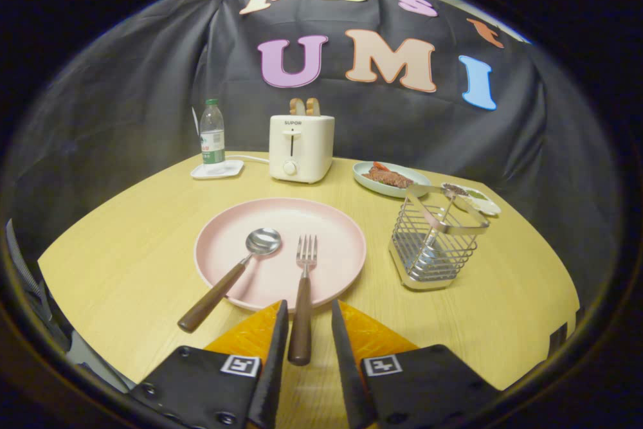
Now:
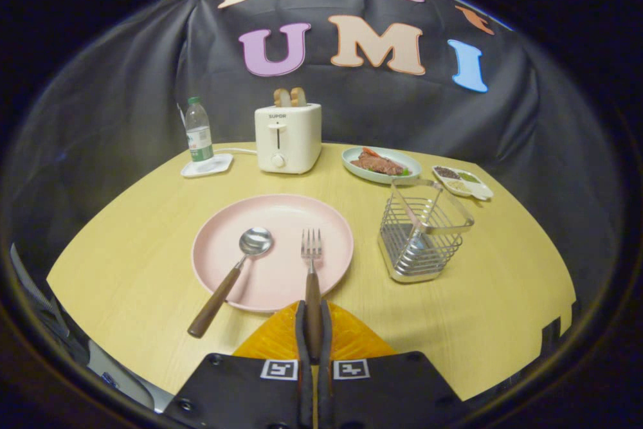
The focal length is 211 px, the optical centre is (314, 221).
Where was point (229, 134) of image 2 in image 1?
[241, 143]
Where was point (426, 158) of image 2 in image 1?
[435, 176]
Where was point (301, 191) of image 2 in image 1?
[312, 198]
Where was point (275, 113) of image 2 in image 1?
[291, 120]
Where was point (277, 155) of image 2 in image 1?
[289, 162]
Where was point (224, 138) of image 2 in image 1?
[235, 147]
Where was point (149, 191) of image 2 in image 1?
[157, 189]
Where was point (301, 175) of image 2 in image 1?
[311, 184]
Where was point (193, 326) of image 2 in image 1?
[184, 319]
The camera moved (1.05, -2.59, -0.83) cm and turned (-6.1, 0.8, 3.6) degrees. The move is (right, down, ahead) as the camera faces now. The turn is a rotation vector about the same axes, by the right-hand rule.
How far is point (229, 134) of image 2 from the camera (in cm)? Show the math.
Same point in image 1: (241, 143)
Lens distortion: too large to triangulate
Estimated depth ≈ 81.0 cm
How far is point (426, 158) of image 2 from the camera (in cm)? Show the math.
Same point in image 1: (435, 176)
Lens distortion: too large to triangulate
Estimated depth ≈ 64.3 cm
